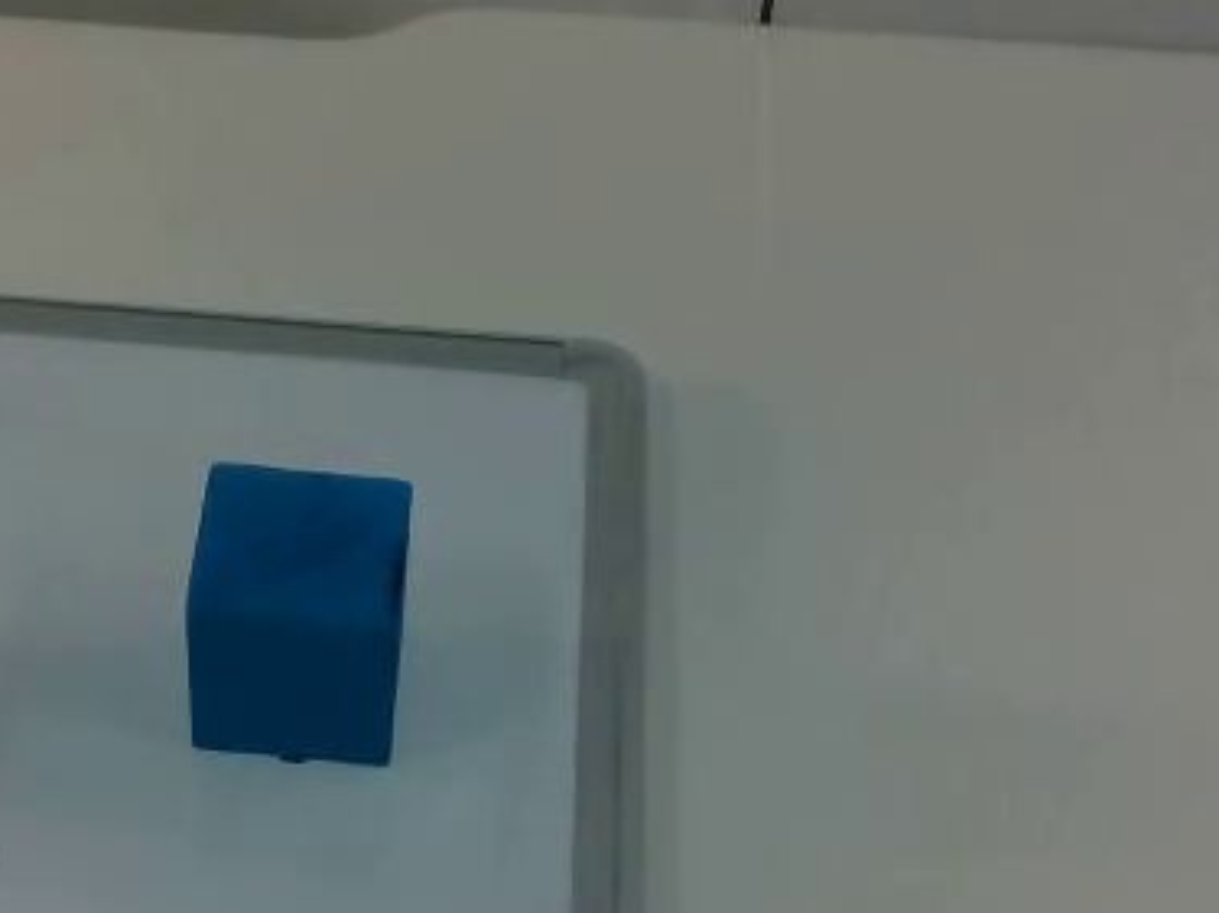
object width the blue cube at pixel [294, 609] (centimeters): 4.8
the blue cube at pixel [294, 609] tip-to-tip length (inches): 2.7
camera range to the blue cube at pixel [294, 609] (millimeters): 442
